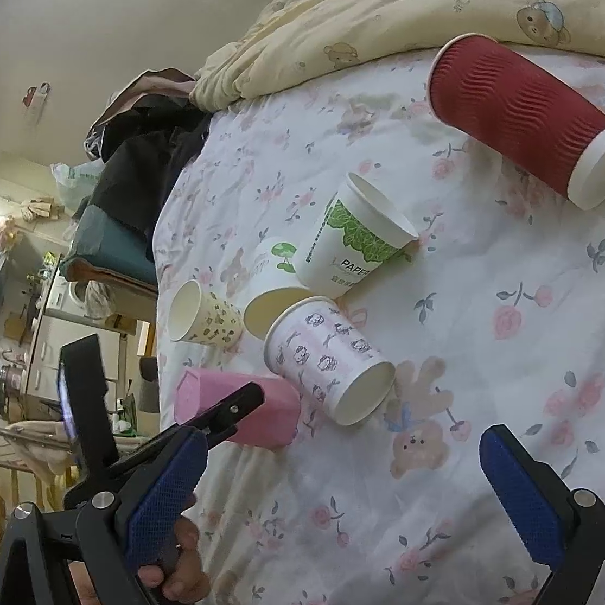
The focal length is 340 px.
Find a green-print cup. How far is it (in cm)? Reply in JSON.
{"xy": [361, 228], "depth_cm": 21.5}
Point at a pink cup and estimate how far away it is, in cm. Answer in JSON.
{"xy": [270, 427], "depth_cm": 26.6}
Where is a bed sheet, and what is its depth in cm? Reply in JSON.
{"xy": [599, 331], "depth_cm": 14.2}
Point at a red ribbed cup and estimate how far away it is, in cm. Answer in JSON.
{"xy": [487, 91], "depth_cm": 15.1}
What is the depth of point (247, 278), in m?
0.39
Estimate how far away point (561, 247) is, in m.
0.17
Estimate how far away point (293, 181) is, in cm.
38.6
